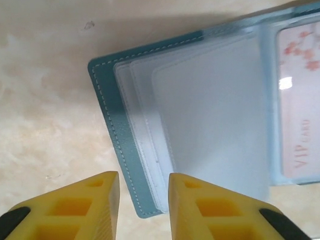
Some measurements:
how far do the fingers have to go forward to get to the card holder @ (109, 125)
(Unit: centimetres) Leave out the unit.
4.9

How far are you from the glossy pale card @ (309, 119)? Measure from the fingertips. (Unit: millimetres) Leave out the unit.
92

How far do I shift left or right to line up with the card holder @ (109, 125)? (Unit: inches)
left: 0.8

